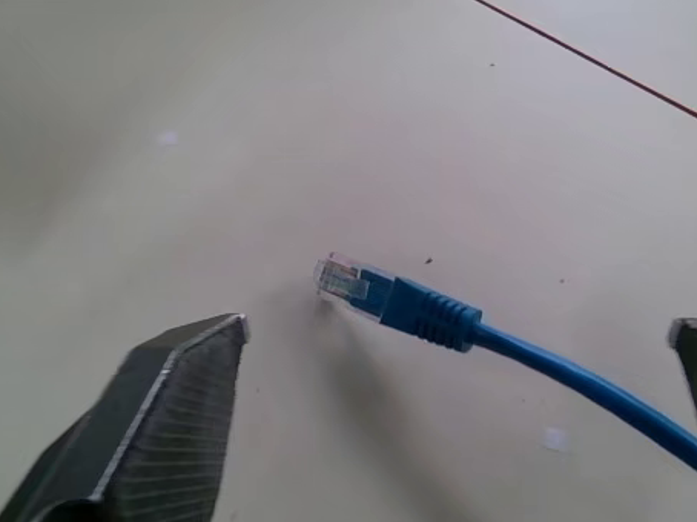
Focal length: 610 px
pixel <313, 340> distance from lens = 15 centimeters.
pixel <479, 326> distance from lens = 13 centimeters.
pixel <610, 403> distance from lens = 11 centimeters.
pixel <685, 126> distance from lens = 19 centimeters.
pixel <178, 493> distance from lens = 7 centimeters.
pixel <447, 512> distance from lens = 12 centimeters.
